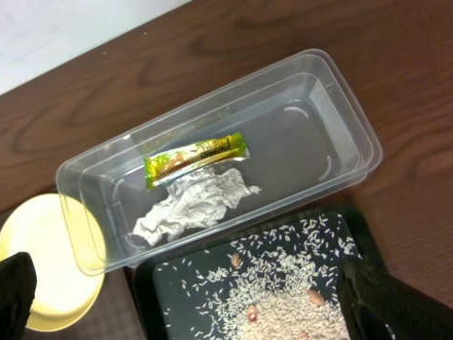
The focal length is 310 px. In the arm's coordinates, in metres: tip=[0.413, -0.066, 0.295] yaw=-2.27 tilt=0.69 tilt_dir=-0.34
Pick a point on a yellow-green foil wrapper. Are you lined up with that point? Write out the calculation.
Yellow-green foil wrapper: at (176, 161)
Spot straight below the gripper: (250, 246)
Offset right in the image ~ -0.089 m
Offset up in the image ~ 0.106 m
Image right, in the arm's axes = (cos(yaw), sin(yaw)) = (cos(-2.27), sin(-2.27)) = (-0.644, -0.765)
Image up, in the arm's axes = (-sin(yaw), cos(yaw)) = (0.765, -0.644)
Move = offset right * image right + offset up * image up = -0.089 * (-0.644, -0.765) + 0.106 * (0.765, -0.644) = (0.138, 0.000) m
Target = tip + move = (0.413, -0.066) + (0.138, 0.000) = (0.551, -0.066) m
Distance to move = sqrt(0.138**2 + 0.000**2) = 0.138 m
Lined up (within 0.02 m)? 0.138 >= 0.02, so no
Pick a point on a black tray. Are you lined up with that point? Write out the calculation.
Black tray: at (349, 220)
Spot straight below the gripper: (250, 246)
Offset right in the image ~ 0.113 m
Offset up in the image ~ 0.031 m
Image right, in the arm's axes = (cos(yaw), sin(yaw)) = (cos(-2.27), sin(-2.27)) = (-0.644, -0.765)
Image up, in the arm's axes = (-sin(yaw), cos(yaw)) = (0.765, -0.644)
Move = offset right * image right + offset up * image up = 0.113 * (-0.644, -0.765) + 0.031 * (0.765, -0.644) = (-0.049, -0.106) m
Target = tip + move = (0.413, -0.066) + (-0.049, -0.106) = (0.364, -0.172) m
Distance to move = sqrt((-0.049)**2 + (-0.106)**2) = 0.117 m
Lined up (within 0.02 m)? 0.117 >= 0.02, so no
